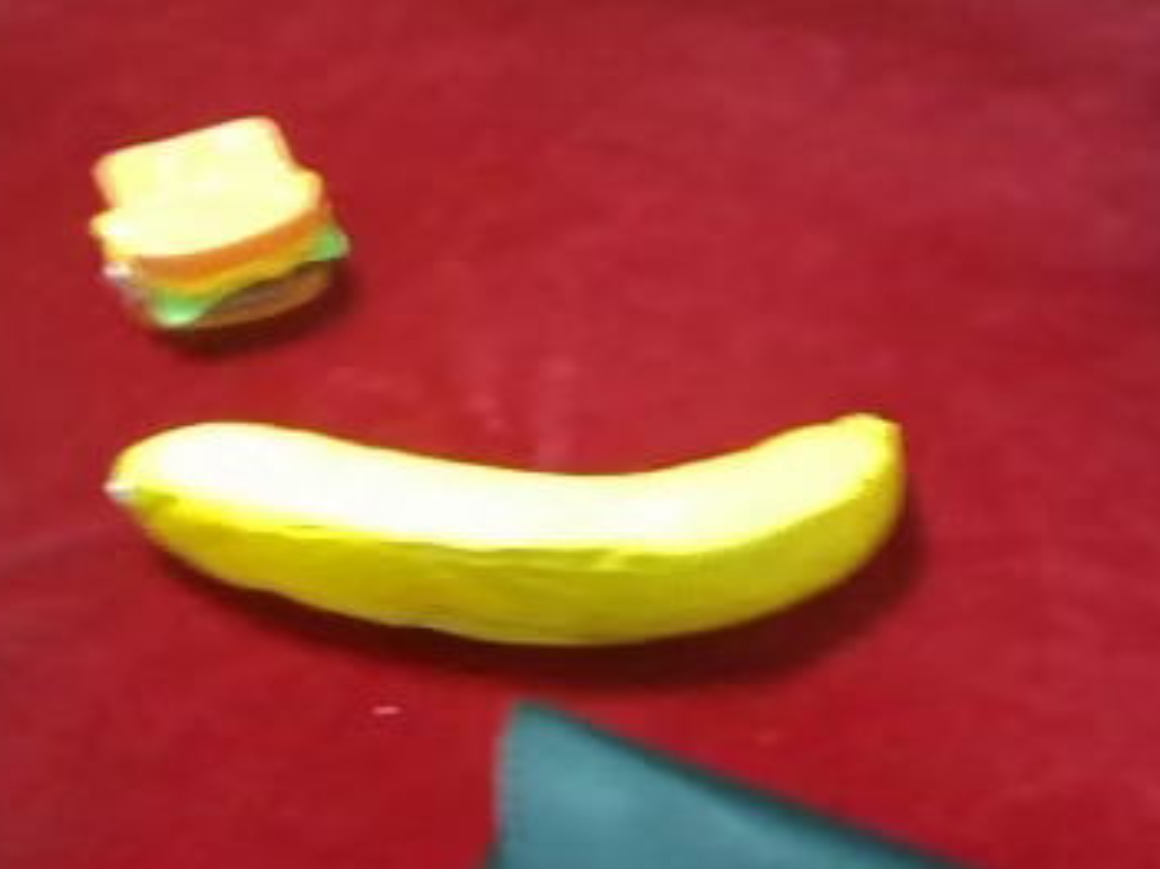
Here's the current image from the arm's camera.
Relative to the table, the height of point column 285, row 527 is 1.1 in.
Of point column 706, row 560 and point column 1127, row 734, point column 706, row 560 is higher.
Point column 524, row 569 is 1.1 in above the table.
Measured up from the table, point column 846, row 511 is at 0.9 in.
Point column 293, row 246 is 0.8 in above the table.
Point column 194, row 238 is 1.2 in above the table.
